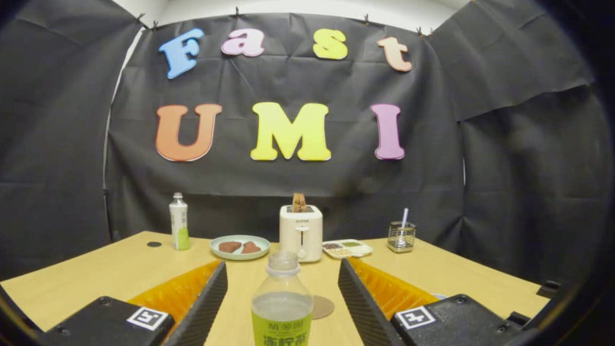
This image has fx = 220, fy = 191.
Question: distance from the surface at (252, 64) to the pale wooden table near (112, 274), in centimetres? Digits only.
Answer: 100

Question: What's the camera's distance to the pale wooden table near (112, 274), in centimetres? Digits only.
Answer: 30

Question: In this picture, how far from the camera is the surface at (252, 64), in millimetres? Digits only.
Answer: 849

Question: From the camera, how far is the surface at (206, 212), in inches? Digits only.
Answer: 31

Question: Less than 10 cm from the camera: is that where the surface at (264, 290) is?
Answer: no

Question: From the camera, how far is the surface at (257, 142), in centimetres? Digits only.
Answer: 84

